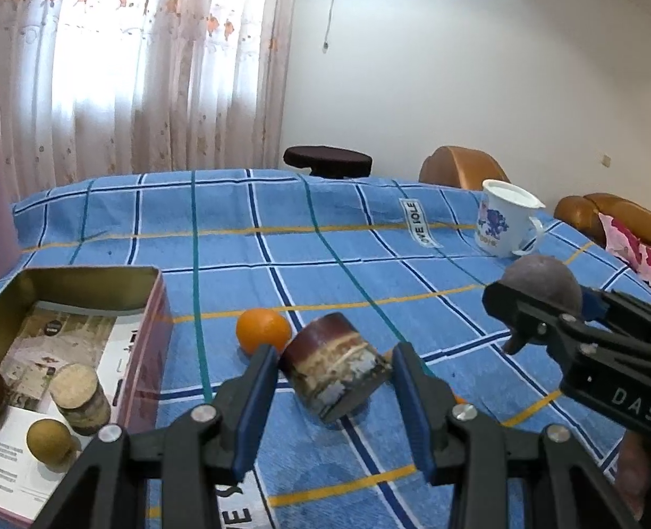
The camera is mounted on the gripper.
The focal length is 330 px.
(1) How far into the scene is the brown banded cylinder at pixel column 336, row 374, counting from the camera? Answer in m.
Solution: 0.104 meters.
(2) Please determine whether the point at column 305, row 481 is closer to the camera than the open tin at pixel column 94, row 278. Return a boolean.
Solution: True
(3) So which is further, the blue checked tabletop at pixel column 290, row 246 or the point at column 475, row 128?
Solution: The point at column 475, row 128 is further away.
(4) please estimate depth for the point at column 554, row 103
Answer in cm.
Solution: That's 193.3 centimeters.
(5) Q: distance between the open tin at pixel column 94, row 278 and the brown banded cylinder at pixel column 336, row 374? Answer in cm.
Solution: They're about 22.0 centimeters apart.
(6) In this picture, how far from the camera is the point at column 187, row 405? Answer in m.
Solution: It's about 0.171 meters away.
